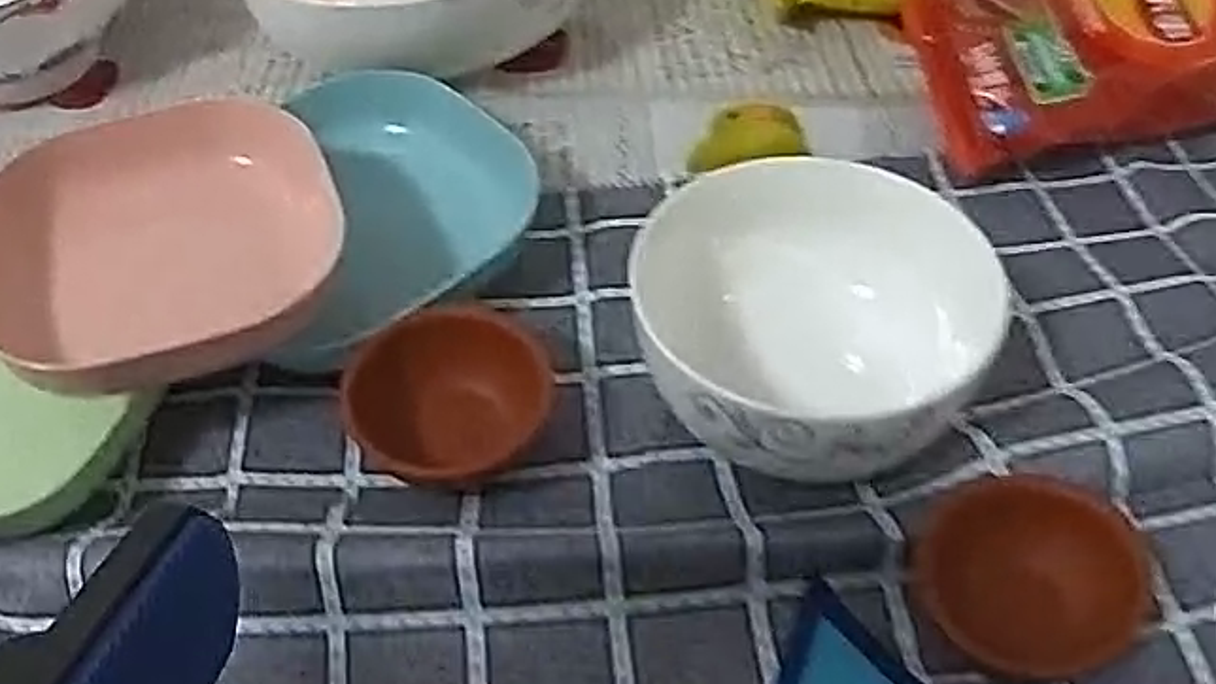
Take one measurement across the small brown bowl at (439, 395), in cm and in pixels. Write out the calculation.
Real span: about 7.2 cm
Opposite edges: (340, 396), (552, 396)
Span in pixels = 552 - 340 = 212 px
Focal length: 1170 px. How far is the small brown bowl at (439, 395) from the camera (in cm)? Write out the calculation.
Distance from the camera = focal length * real span / span in pixels = 1170 * 7.2 / 212 = 39.7 cm
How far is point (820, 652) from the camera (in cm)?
32.9
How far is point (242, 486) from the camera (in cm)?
36.5
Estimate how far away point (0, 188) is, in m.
0.391
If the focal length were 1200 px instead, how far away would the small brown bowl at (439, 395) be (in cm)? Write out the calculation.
Distance from the camera = focal length * real span / span in pixels = 1200 * 7.2 / 212 = 40.8 cm
